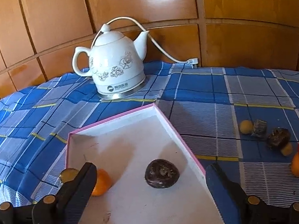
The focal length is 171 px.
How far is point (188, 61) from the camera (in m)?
0.514
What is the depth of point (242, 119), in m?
0.312
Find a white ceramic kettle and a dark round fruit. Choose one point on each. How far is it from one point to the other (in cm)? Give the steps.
White ceramic kettle: pixel (116, 69), depth ≈ 40.9 cm
Dark round fruit: pixel (162, 173), depth ≈ 21.7 cm
Offset across the image ≈ 22.0 cm
Depth offset = 40.9 - 21.7 = 19.2 cm
Total distance = √(offset across the image² + depth offset²) = √(22.0² + 19.2²) = 29.2 cm
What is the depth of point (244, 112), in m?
0.327
